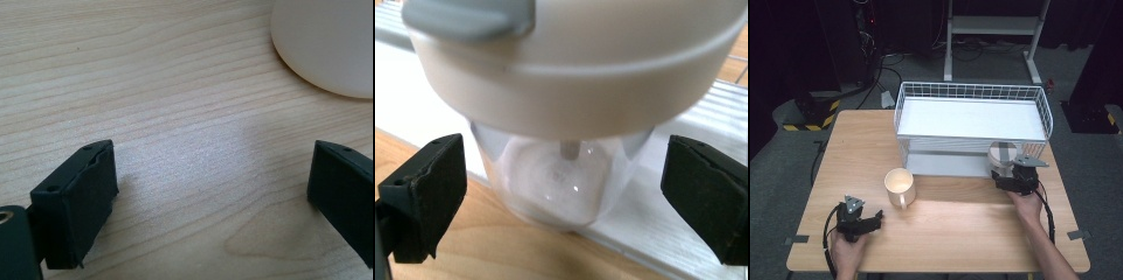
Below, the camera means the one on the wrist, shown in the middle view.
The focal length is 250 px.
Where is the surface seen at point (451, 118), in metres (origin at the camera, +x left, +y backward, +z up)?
(0.077, -0.172, 0.015)

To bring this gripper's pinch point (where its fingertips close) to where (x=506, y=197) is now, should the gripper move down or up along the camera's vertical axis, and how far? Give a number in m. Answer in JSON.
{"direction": "down", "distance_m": 0.027}

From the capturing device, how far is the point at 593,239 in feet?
0.453

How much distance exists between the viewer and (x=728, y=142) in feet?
0.547

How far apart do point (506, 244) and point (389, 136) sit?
0.365 feet

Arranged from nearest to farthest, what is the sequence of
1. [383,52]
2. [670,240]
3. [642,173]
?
[670,240]
[642,173]
[383,52]

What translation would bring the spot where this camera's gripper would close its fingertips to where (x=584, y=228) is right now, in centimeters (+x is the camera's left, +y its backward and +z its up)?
(-1.1, -2.0, -3.9)

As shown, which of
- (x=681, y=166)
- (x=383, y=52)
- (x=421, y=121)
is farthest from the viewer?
(x=383, y=52)

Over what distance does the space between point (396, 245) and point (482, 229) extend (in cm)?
8.1

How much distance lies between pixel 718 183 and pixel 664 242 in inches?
2.49

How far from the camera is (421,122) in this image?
0.169 meters

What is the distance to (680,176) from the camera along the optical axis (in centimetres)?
9.1

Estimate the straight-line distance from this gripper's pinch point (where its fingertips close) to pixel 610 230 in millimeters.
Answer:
48

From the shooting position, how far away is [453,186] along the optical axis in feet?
0.273

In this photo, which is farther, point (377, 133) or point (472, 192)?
point (377, 133)

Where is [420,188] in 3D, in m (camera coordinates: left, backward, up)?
(0.037, -0.063, -0.013)

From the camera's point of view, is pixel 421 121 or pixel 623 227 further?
pixel 421 121

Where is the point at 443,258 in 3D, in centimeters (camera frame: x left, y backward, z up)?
(6.4, -13.1, -6.4)

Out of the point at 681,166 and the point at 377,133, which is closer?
the point at 681,166

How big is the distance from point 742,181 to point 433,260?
0.463 feet

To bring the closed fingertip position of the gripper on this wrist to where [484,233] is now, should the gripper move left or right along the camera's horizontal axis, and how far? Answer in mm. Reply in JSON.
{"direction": "left", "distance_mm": 45}

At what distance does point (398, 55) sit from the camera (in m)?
0.219

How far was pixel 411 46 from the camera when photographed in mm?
225

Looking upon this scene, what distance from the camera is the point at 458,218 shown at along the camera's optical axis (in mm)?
145

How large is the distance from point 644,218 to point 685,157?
0.185 ft

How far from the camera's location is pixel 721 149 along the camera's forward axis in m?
0.163
